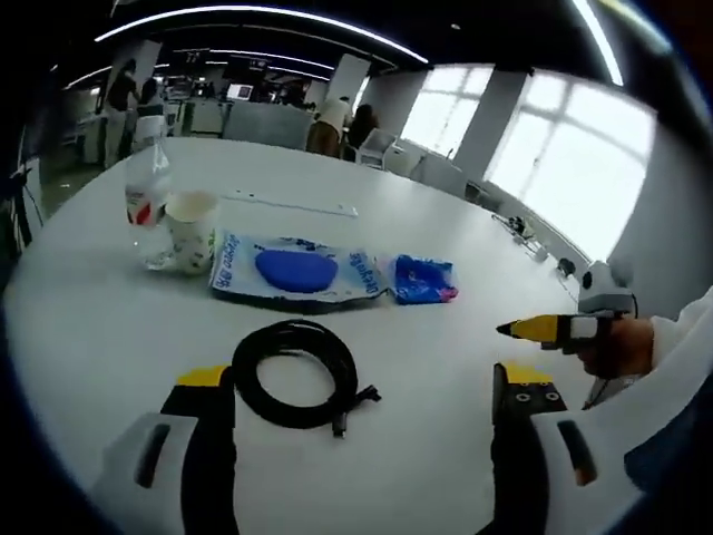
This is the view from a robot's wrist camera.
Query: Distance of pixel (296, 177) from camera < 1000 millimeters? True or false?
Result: True.
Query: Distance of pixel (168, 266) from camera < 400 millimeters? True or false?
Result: True.
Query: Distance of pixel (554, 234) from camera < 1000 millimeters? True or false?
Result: False.
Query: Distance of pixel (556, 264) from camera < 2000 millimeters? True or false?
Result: True.
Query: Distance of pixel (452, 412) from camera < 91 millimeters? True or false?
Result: False.
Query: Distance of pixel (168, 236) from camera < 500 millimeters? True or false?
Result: True.
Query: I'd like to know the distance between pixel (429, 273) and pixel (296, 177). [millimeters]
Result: 446
